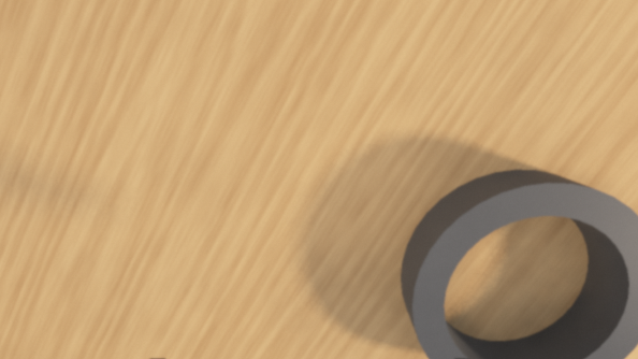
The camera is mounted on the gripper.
Depth order question: does point (x=498, y=211) come after point (x=102, y=298) going away from the camera? Write 1 for yes and 0 for no. Answer: 0
Estimate depth: point (x=390, y=34). Give it in cm. Answer in a sentence. Answer: Seen from the camera, point (x=390, y=34) lies at a depth of 15 centimeters.
Along the viewing direction, how far away is point (x=450, y=250)? Give it in cm. Answer in a sentence. Answer: The depth of point (x=450, y=250) is 15 centimeters.
Camera distance of point (x=113, y=94)? Give it in cm. Answer in a sentence. Answer: Looking through the camera, point (x=113, y=94) is about 16 centimeters away.
Would you say point (x=423, y=223) sits under 7 centimeters away from the camera? Write 1 for yes and 0 for no. Answer: 0
